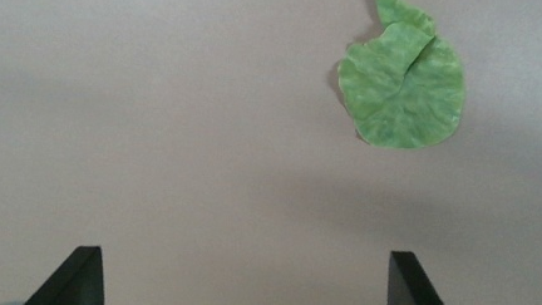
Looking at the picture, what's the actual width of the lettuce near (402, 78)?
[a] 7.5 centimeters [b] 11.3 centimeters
[b] 11.3 centimeters
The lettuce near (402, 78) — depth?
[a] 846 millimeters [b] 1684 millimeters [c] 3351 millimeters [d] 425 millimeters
[d] 425 millimeters
